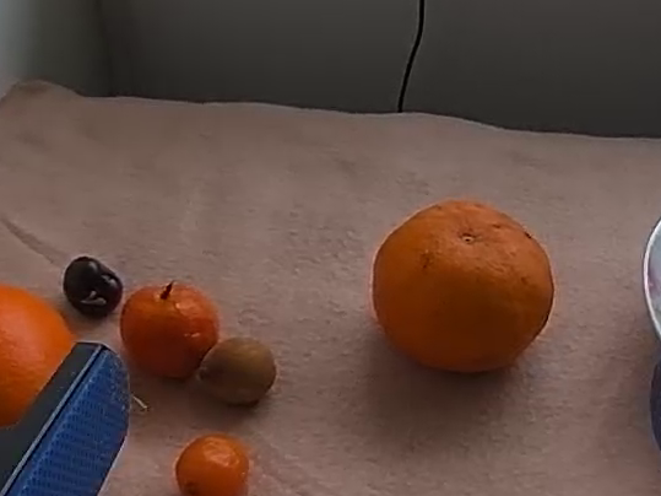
If the left arm grips the large rough orange at pixel 464,286 across its width and the right arm grips the mandarin at pixel 169,329 the same way, which arm's gripper is open narrower, left arm or right arm?
right arm

If I put my fingers on the left side of the mandarin at pixel 169,329, from the camera's view, are they between the mandarin at pixel 169,329 and the large rough orange at pixel 464,286?
no

After a horizontal flip of the picture, would the large rough orange at pixel 464,286 sit further to the right or left than the mandarin at pixel 169,329?
left

